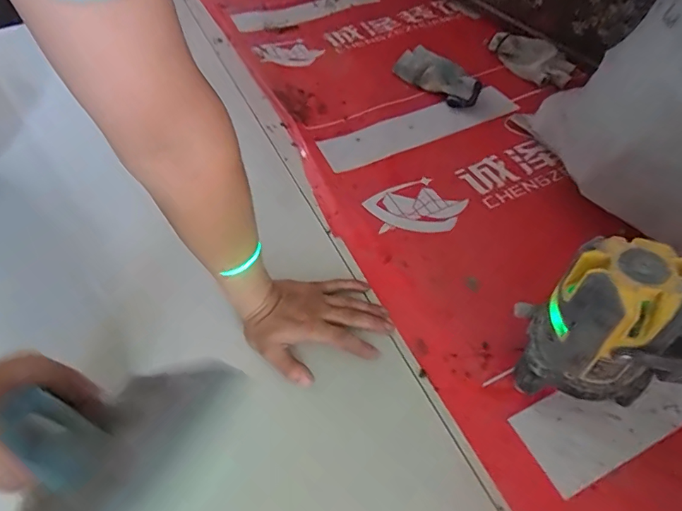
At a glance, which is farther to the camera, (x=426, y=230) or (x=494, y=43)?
(x=494, y=43)

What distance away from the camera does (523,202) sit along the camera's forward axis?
2.095 feet

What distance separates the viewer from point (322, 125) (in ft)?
2.56

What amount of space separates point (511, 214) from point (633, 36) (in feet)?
0.78

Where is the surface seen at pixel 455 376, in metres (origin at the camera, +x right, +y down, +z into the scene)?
(0.124, 0.131, 0.498)

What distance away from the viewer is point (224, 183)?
370 mm

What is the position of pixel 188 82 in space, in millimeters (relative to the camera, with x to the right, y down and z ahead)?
(-103, -117, 312)

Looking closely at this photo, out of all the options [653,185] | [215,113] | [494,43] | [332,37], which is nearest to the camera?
[215,113]

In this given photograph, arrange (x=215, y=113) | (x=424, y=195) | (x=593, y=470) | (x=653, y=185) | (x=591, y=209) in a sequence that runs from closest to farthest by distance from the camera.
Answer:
(x=215, y=113) → (x=593, y=470) → (x=653, y=185) → (x=591, y=209) → (x=424, y=195)

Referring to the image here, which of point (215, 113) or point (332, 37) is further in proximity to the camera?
point (332, 37)

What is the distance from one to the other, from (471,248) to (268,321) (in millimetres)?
283

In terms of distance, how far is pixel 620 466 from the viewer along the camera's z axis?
428 millimetres

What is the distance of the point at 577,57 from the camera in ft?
2.64

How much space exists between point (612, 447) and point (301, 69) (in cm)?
79.1

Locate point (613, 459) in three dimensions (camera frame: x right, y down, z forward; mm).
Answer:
(255, 192, 432)

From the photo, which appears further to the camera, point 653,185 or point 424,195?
point 424,195

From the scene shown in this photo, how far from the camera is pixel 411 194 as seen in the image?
67.5 cm

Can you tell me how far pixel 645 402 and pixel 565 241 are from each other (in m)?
0.20

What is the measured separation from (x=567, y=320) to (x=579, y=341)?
1.9 cm

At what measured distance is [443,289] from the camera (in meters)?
0.58

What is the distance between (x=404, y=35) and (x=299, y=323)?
685mm

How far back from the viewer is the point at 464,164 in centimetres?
70.1

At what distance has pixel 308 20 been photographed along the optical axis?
1.03 m
